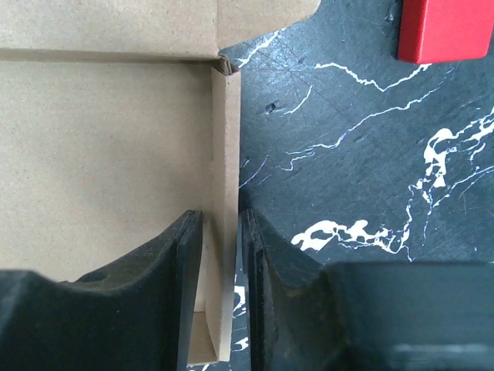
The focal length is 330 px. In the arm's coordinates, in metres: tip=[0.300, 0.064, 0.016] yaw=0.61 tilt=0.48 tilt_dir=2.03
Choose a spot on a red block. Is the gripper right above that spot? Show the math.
Red block: pixel (449, 10)
Spot straight below the gripper: (219, 215)
Gap right in the image ≈ 0.080 m
Gap up in the image ≈ 0.085 m
Image right, in the arm's axes = (cos(yaw), sin(yaw)) = (cos(0.61), sin(0.61)) = (0.820, 0.573)
Image up, in the arm's axes = (-sin(yaw), cos(yaw)) = (-0.573, 0.820)
Move = gap right × image right + gap up × image up = 0.080 × (0.820, 0.573) + 0.085 × (-0.573, 0.820) = (0.017, 0.116) m
New position = tip + move = (0.300, 0.064) + (0.017, 0.116) = (0.317, 0.180) m
Length of the move = √(0.017² + 0.116²) = 0.117 m
Lined up (within 0.02 m)? 0.117 ≥ 0.02, so no
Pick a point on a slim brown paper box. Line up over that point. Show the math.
Slim brown paper box: pixel (104, 137)
Spot straight below the gripper: (219, 215)
Gap right in the image ≈ -0.046 m
Gap up in the image ≈ 0.037 m
Image right, in the arm's axes = (cos(yaw), sin(yaw)) = (cos(0.61), sin(0.61)) = (0.820, 0.573)
Image up, in the arm's axes = (-sin(yaw), cos(yaw)) = (-0.573, 0.820)
Move = gap right × image right + gap up × image up = -0.046 × (0.820, 0.573) + 0.037 × (-0.573, 0.820) = (-0.059, 0.004) m
New position = tip + move = (0.300, 0.064) + (-0.059, 0.004) = (0.241, 0.068) m
Length of the move = √((-0.059)² + 0.004²) = 0.059 m
Lined up before the move (within 0.02 m)? 0.059 ≥ 0.02, so no
